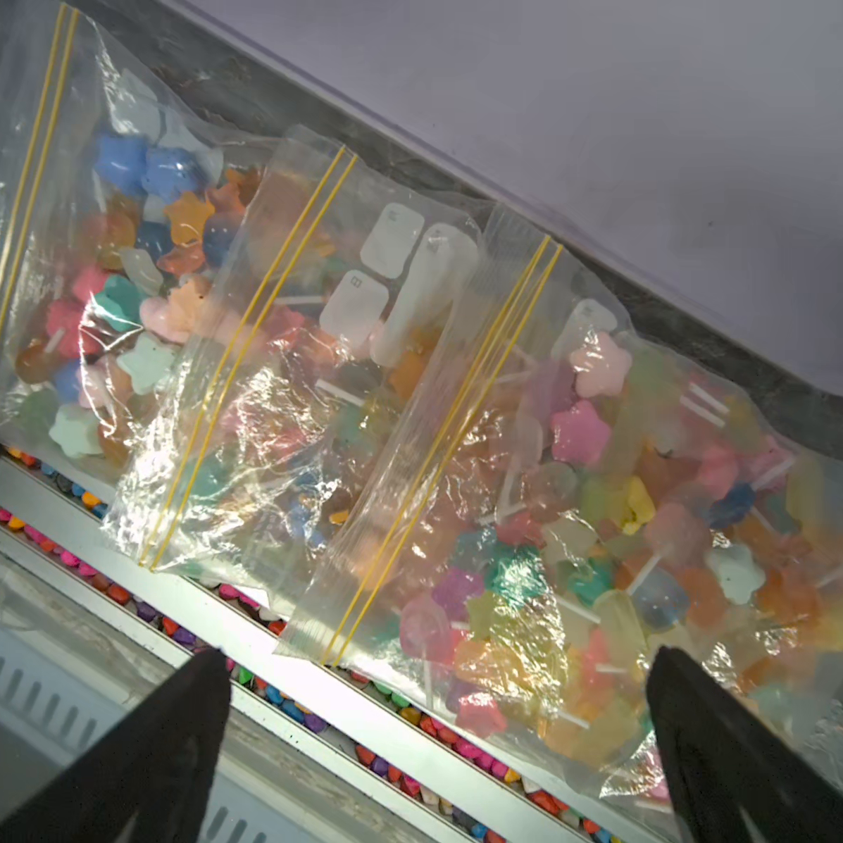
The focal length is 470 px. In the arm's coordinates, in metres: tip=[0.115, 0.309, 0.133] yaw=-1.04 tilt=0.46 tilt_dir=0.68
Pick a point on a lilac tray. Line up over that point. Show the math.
Lilac tray: pixel (795, 160)
Where the gripper would land: (452, 545)
Error right in the picture ~ 0.141 m
Error up in the picture ~ 0.150 m
Picture right, in the arm's axes = (cos(yaw), sin(yaw)) = (cos(-1.04), sin(-1.04)) = (0.506, -0.862)
Picture up, in the arm's axes = (-sin(yaw), cos(yaw)) = (0.862, 0.506)
Move = error right * picture right + error up * picture up = 0.141 * (0.506, -0.862) + 0.150 * (0.862, 0.506) = (0.201, -0.046) m
Goal = tip + move = (0.115, 0.309) + (0.201, -0.046) = (0.316, 0.263) m
Length of the move = sqrt(0.201**2 + (-0.046)**2) = 0.206 m
Lined up before moving (within 0.02 m)? 0.206 >= 0.02, so no
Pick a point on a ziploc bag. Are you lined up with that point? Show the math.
Ziploc bag: pixel (349, 265)
Where the gripper would land: (452, 545)
Error right in the picture ~ -0.042 m
Error up in the picture ~ 0.105 m
Picture right, in the arm's axes = (cos(yaw), sin(yaw)) = (cos(-1.04), sin(-1.04)) = (0.506, -0.862)
Picture up, in the arm's axes = (-sin(yaw), cos(yaw)) = (0.862, 0.506)
Move = error right * picture right + error up * picture up = -0.042 * (0.506, -0.862) + 0.105 * (0.862, 0.506) = (0.069, 0.089) m
Goal = tip + move = (0.115, 0.309) + (0.069, 0.089) = (0.184, 0.398) m
Length of the move = sqrt(0.069**2 + 0.089**2) = 0.113 m
Lined up (within 0.02 m)? 0.113 >= 0.02, so no
